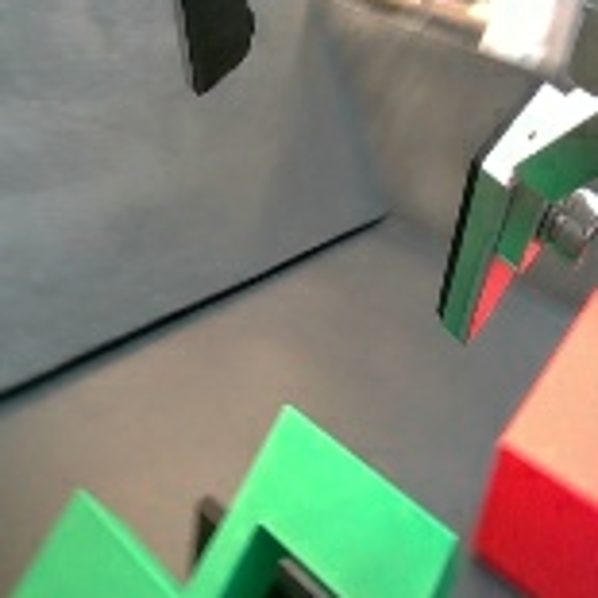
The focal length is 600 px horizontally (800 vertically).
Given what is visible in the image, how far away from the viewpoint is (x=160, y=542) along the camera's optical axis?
0.273 m

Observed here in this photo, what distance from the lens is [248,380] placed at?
14.88 inches

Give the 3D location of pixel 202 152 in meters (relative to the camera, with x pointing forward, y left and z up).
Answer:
(0.467, 0.075, 0.085)

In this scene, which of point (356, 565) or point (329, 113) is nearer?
point (356, 565)

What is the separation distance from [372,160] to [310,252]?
143 mm

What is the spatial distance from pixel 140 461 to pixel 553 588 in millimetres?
205

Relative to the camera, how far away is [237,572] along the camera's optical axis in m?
0.181

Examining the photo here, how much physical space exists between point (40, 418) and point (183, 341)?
10.2 centimetres

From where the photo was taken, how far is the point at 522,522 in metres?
0.282

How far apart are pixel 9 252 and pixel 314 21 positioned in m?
0.401

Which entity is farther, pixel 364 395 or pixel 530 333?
pixel 530 333

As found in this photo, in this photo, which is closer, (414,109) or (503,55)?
(503,55)

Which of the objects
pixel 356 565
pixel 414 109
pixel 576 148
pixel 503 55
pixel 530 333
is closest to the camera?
pixel 576 148

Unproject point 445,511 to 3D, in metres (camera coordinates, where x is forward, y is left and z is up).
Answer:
(0.325, -0.079, -0.086)

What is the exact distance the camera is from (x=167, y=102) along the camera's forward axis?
458mm

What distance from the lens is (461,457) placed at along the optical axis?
14.23 inches

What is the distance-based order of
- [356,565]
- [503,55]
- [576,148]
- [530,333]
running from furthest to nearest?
[503,55]
[530,333]
[356,565]
[576,148]

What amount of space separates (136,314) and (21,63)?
141 millimetres

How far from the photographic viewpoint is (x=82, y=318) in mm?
359

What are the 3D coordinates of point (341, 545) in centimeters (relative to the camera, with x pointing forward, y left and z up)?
(17.3, -1.2, -5.3)

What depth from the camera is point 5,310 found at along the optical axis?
32.9 cm

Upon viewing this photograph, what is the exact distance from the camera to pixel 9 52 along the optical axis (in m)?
0.378

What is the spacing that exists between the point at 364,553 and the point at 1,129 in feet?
0.988
